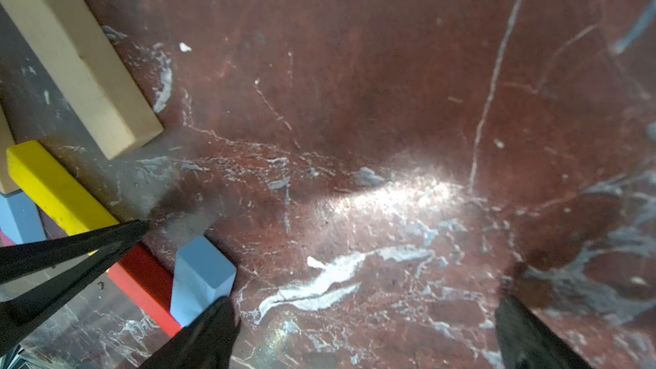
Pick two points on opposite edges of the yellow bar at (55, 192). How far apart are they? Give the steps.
True size ≈ 2.9 cm
Edges: (40, 208), (72, 176)
Apparent size = sqrt((72 - 40)^2 + (208 - 176)^2) = 45 px
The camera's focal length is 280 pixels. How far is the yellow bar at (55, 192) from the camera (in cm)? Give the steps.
Depth = focal length * true size / apparent size = 280 * 2.9 / 45 = 18.0 cm
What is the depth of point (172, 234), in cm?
17.0
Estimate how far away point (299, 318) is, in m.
0.154
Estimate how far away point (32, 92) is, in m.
0.169
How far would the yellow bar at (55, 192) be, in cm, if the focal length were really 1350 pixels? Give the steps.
Depth = focal length * true size / apparent size = 1350 * 2.9 / 45 = 87.0 cm
